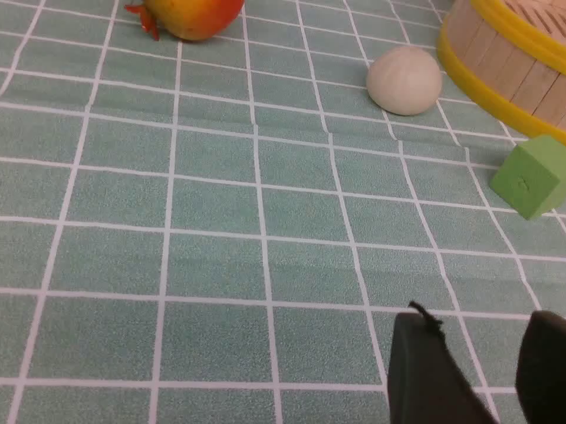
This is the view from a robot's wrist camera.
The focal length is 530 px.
The estimated depth of the surface at (x=457, y=319) from the camera is 26.2 centimetres.
Depth comparison of the surface at (x=55, y=264) and the green foam cube @ (x=537, y=175): the farther is the green foam cube @ (x=537, y=175).
The straight-line distance between the surface at (x=334, y=252) and the surface at (x=540, y=107) is 21.7 centimetres.
The surface at (x=334, y=252) appears at a camera distance of 27.2 centimetres.
The distance from the camera to the surface at (x=310, y=265) is 26.3 centimetres.
